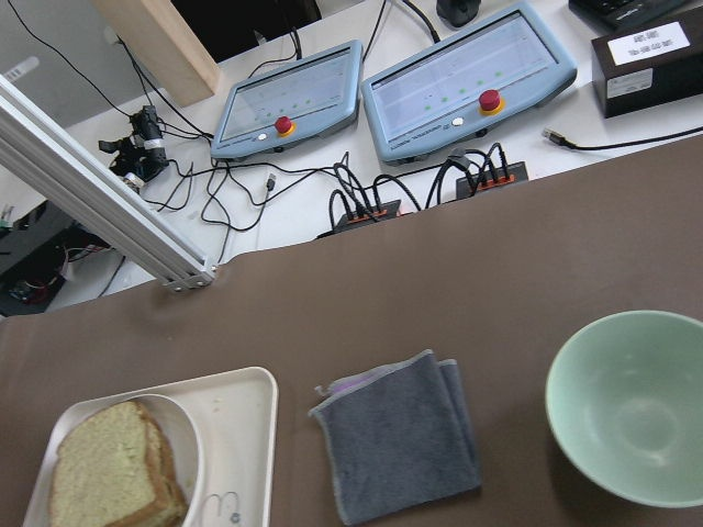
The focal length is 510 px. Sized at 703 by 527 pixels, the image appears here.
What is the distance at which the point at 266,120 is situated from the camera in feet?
3.095

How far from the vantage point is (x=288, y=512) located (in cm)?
46.3

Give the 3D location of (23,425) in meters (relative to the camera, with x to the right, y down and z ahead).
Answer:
(-0.430, 0.214, 0.661)

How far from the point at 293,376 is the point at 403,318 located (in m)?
0.131

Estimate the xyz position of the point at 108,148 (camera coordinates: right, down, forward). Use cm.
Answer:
(-49.1, -22.7, 101.9)

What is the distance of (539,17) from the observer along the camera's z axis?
763 millimetres

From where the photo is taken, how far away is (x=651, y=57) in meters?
0.604

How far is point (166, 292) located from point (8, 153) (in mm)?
266

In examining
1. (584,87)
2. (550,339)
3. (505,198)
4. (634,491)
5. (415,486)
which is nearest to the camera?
(634,491)

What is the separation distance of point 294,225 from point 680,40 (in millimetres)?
560

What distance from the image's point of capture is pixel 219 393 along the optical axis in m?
0.561

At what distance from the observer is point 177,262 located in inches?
24.28

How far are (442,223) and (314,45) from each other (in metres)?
0.669

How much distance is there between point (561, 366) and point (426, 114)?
0.488 metres

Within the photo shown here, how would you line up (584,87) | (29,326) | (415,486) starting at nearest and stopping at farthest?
(415,486)
(584,87)
(29,326)

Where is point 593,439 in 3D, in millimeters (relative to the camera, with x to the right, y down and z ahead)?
(181, 134, 381)

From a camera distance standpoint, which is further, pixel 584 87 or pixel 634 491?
pixel 584 87

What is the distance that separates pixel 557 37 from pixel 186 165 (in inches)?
27.90

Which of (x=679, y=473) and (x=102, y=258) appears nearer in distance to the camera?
(x=679, y=473)

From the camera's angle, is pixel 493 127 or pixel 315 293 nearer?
pixel 315 293

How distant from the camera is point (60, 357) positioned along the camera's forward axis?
702 mm

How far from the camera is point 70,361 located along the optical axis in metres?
0.688

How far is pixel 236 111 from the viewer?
1.008 m
